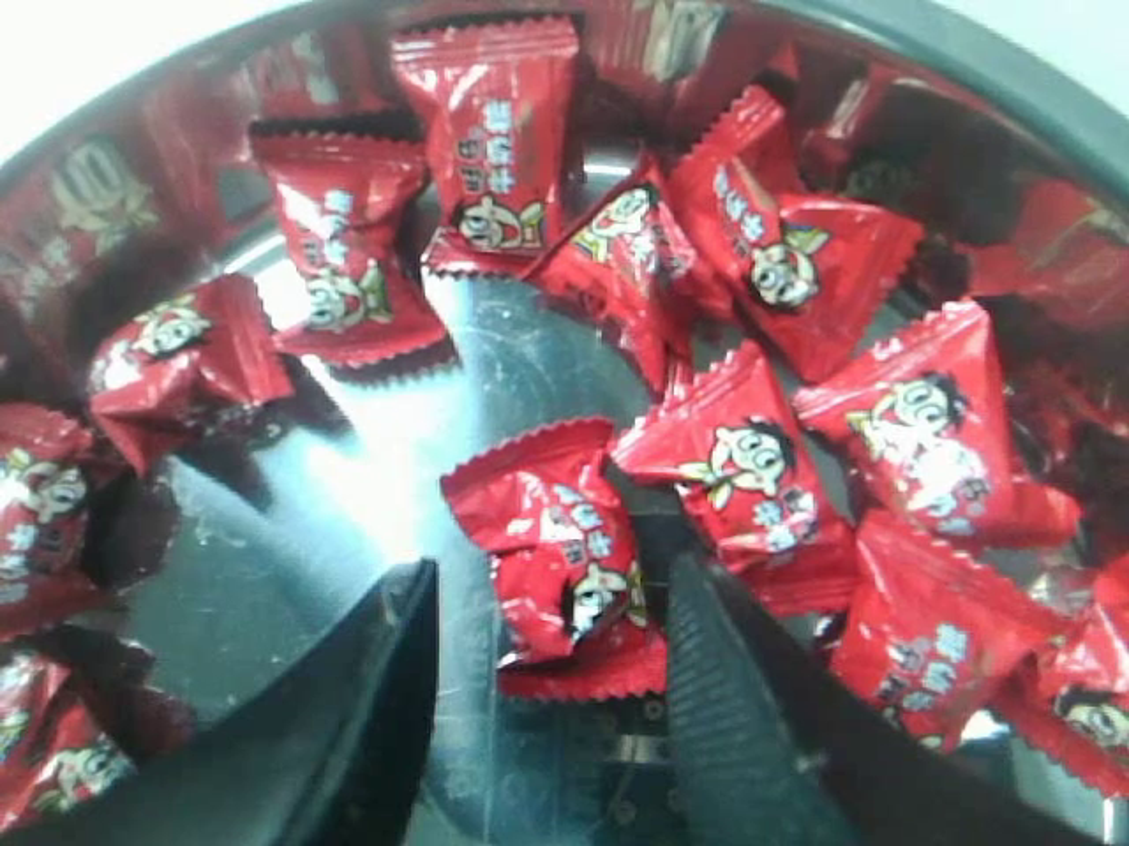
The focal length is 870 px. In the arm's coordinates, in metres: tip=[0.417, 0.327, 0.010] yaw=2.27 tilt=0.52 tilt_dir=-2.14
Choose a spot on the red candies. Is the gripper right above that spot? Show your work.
Red candies: at (561, 570)
Where the gripper would land: (565, 611)
Error right in the picture ~ -0.001 m
Error up in the picture ~ 0.006 m
Picture right, in the arm's axes = (cos(yaw), sin(yaw)) = (cos(2.27), sin(2.27)) = (-0.644, 0.765)
Picture up, in the arm's axes = (-sin(yaw), cos(yaw)) = (-0.765, -0.644)
Move = error right * picture right + error up * picture up = -0.001 * (-0.644, 0.765) + 0.006 * (-0.765, -0.644) = (-0.004, -0.005) m
New position = tip + move = (0.417, 0.327) + (-0.004, -0.005) = (0.413, 0.322) m
Length of the move = sqrt((-0.004)**2 + (-0.005)**2) = 0.006 m
Lined up (within 0.02 m)? 0.006 < 0.02, so yes
